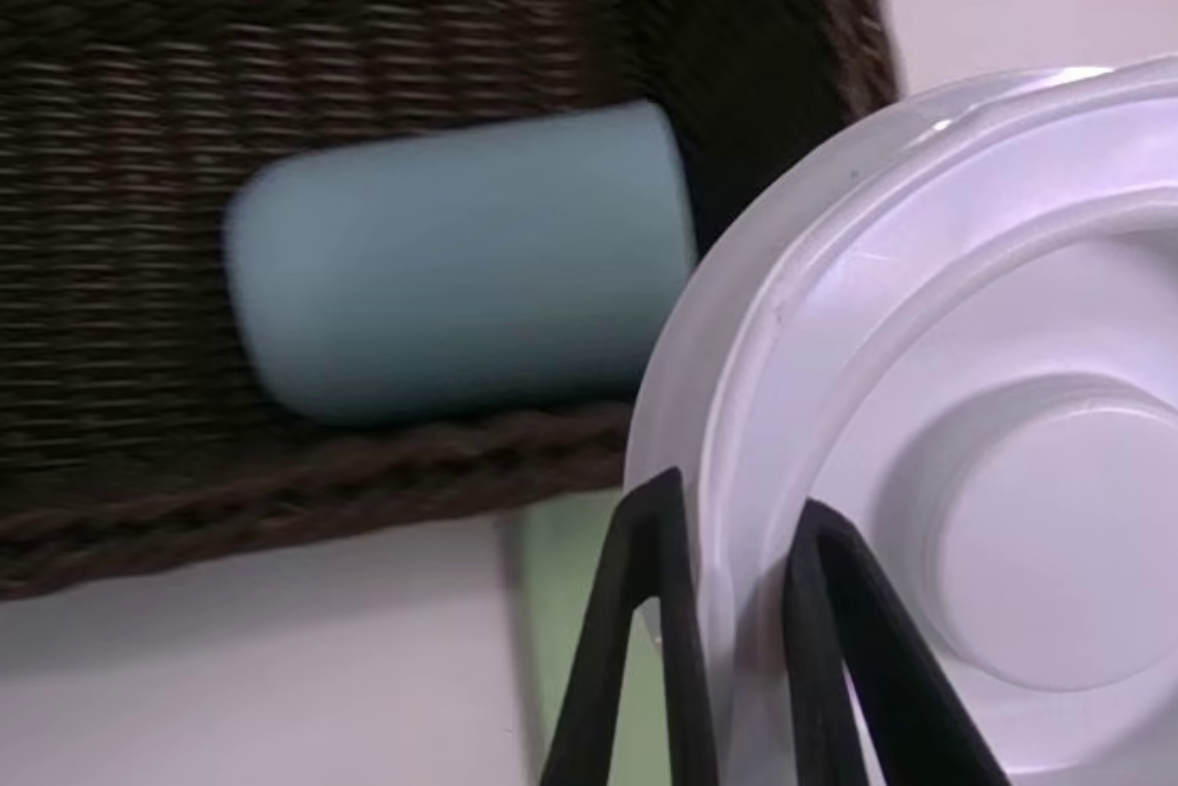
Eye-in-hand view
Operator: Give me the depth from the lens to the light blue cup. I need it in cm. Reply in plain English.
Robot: 25.1 cm.
